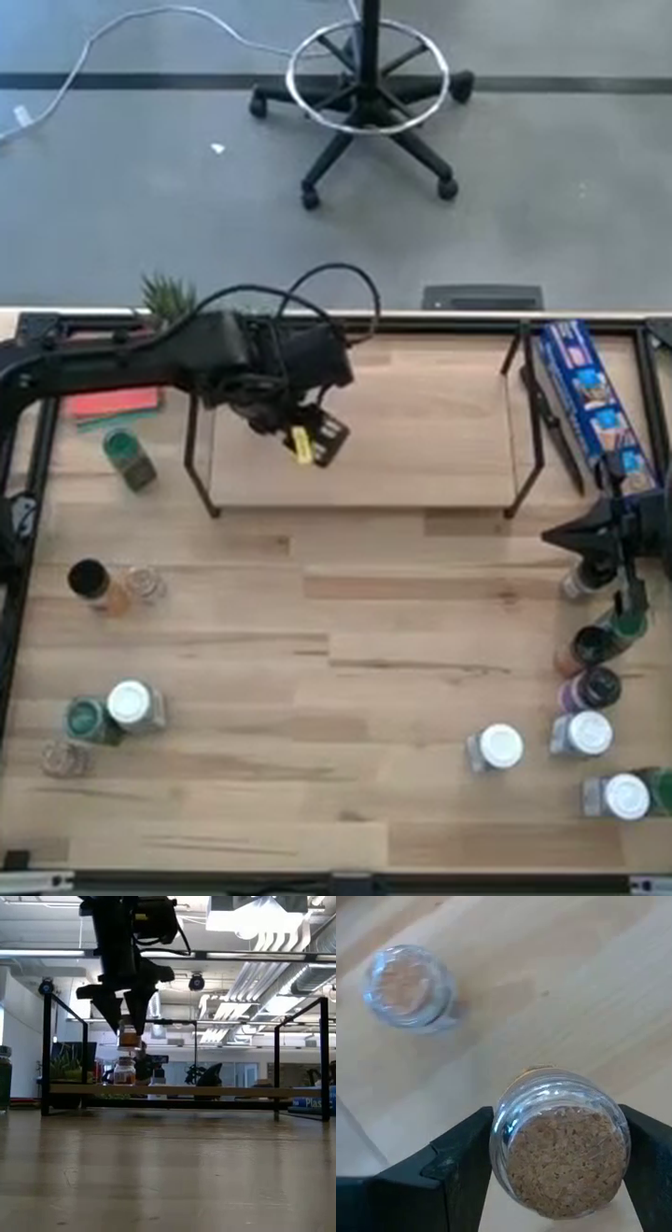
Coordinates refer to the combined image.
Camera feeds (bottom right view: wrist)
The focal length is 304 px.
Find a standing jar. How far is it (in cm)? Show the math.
Pixel: (408, 987)
Opposite edges: (406, 1028), (418, 947)
Apparent span = √((418 − 406)² + (1028 − 947)²) = 82 px
Actual span ≈ 3.8 cm
Depth = focal length × actual span ÷ apparent span = 304 × 3.8 ÷ 82 = 14.1 cm
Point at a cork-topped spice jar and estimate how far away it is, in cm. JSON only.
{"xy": [560, 1153], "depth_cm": 7.8}
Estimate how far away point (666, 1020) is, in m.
0.190
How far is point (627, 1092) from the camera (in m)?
0.192
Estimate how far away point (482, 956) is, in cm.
19.2
